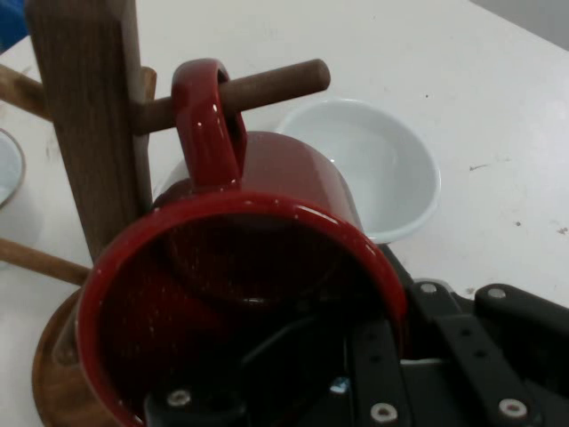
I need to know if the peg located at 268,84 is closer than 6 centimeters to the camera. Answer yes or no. No
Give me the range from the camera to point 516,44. Estimated at 69.9 centimeters.
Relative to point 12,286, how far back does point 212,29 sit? Estimated 20.0 centimeters.
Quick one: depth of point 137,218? Point 137,218 sits about 19.4 centimeters away.
